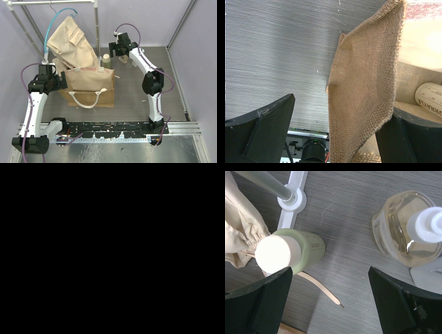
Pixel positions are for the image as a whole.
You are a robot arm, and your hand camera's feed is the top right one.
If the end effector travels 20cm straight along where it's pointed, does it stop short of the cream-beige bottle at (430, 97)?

nope

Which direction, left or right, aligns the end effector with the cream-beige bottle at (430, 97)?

right

